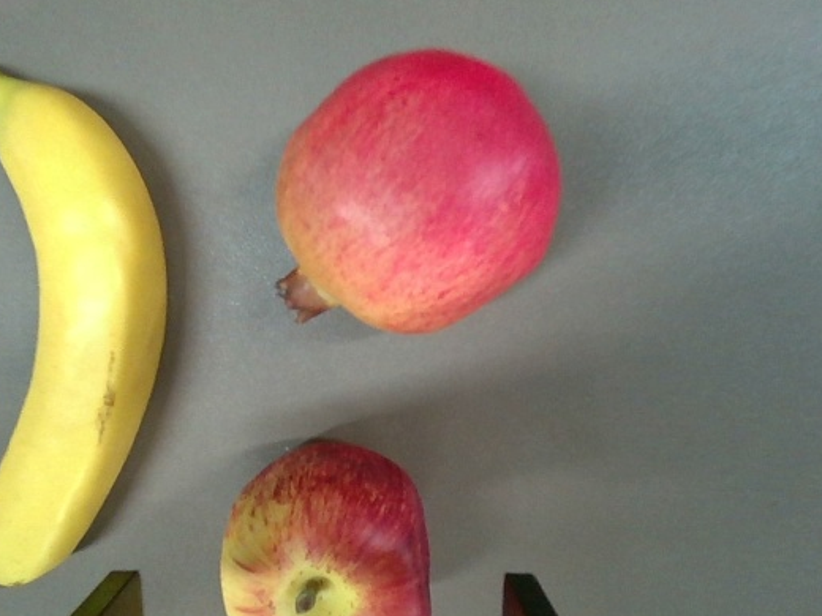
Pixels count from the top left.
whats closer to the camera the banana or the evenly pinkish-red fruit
The evenly pinkish-red fruit
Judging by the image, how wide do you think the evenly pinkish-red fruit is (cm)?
7.3 cm
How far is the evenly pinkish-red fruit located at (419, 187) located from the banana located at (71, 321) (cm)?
12.1 cm
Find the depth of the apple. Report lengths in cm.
17.5 cm
